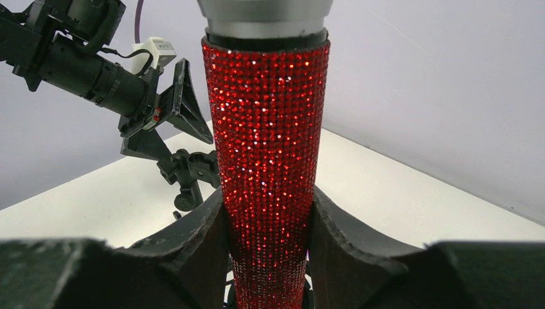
Of the point at (391, 196) and the point at (201, 78), the one farther from the camera is the point at (201, 78).
In the real scene, the point at (381, 31) and the point at (63, 83) are separated by 50cm, point to point.
Of the two, the point at (381, 31) and the point at (63, 83), the one nearest the camera is the point at (63, 83).
distance from the point at (303, 218) to the point at (438, 186) is roughly 47cm
From the camera's viewpoint, the closer of the point at (438, 186) and the point at (465, 229) is the point at (465, 229).
The point at (303, 218) has a depth from the camera of 11cm.
